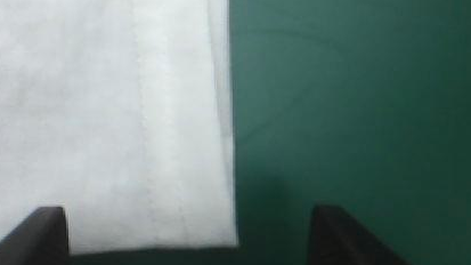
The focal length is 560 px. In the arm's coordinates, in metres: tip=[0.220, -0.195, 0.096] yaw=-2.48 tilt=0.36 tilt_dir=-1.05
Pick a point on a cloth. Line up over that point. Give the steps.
Cloth: at (29, 37)
Spot straight below the gripper: (191, 226)
Gap right in the picture: about -0.037 m
Gap up in the picture: about 0.047 m
Picture right, in the arm's axes = (cos(yaw), sin(yaw)) = (cos(-2.48), sin(-2.48)) = (-0.789, -0.614)
Picture up, in the arm's axes = (-sin(yaw), cos(yaw)) = (0.614, -0.789)
Move = gap right * picture right + gap up * picture up = -0.037 * (-0.789, -0.614) + 0.047 * (0.614, -0.789) = (0.058, -0.014) m
Goal = tip + move = (0.220, -0.195) + (0.058, -0.014) = (0.278, -0.209) m
Length of the move = sqrt(0.058^2 + (-0.014)^2) = 0.060 m
Lined up already (within 0.02 m)? 0.060 >= 0.02, so no
